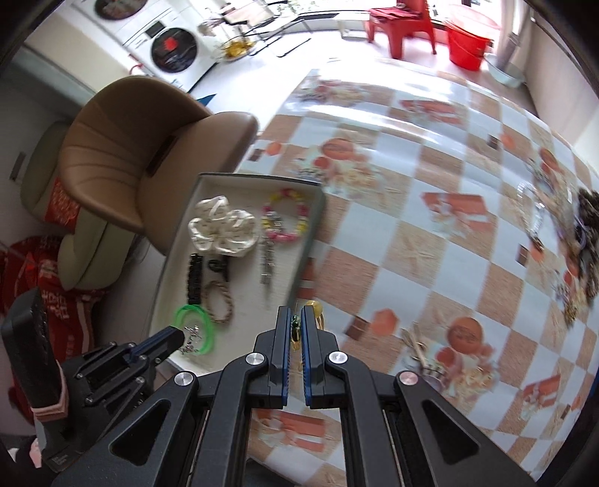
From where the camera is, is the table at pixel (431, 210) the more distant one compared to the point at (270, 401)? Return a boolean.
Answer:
true
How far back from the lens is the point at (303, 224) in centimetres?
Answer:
about 28.0 cm
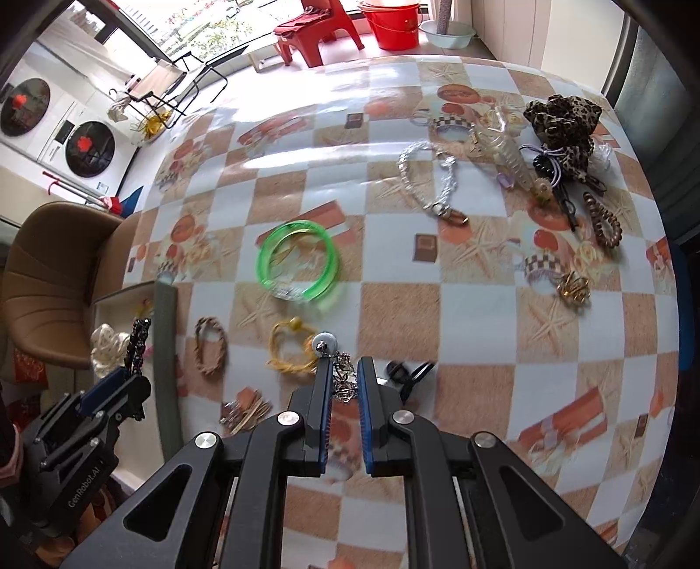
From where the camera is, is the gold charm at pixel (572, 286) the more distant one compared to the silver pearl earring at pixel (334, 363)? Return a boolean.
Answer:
true
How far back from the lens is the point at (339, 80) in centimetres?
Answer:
about 27.0 cm
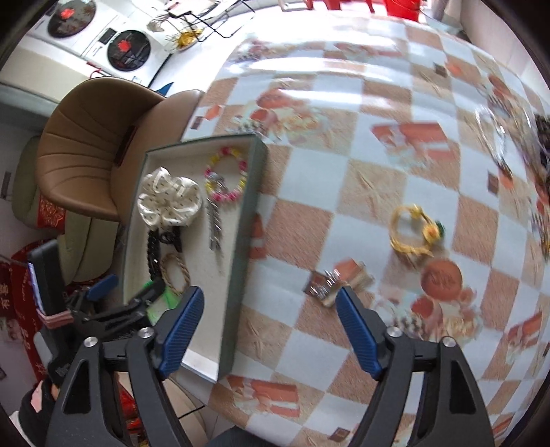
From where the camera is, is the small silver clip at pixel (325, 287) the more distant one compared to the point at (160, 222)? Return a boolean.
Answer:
false
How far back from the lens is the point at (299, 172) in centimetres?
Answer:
about 21.8 cm
